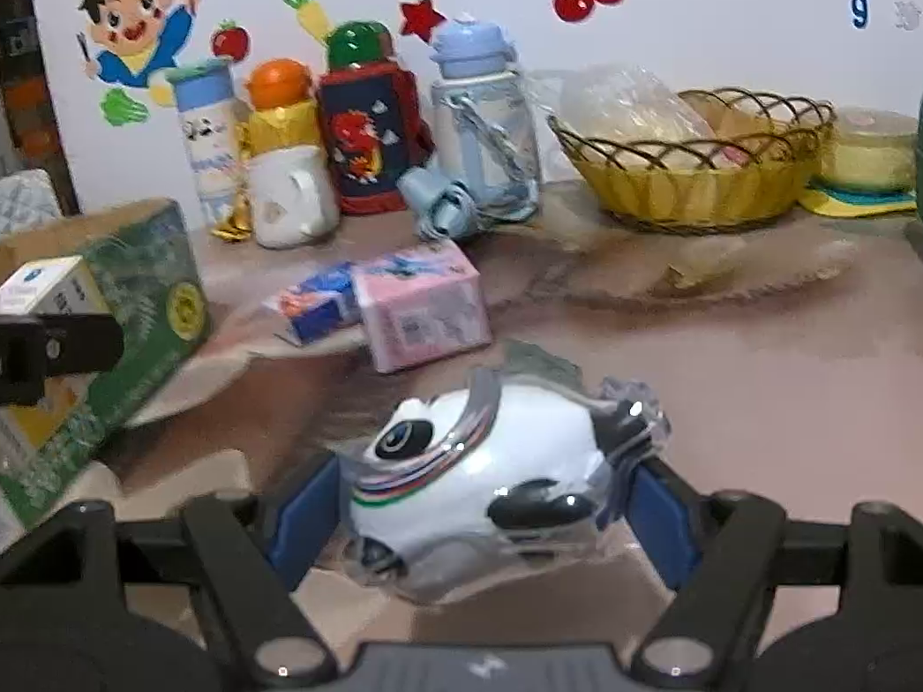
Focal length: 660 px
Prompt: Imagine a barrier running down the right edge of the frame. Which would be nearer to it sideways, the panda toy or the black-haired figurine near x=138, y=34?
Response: The panda toy.

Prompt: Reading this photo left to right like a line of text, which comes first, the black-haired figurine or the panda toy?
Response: The black-haired figurine.

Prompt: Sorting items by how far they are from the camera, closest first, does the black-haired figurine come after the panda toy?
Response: Yes.

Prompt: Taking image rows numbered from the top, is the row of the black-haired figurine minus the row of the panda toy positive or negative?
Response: Negative.

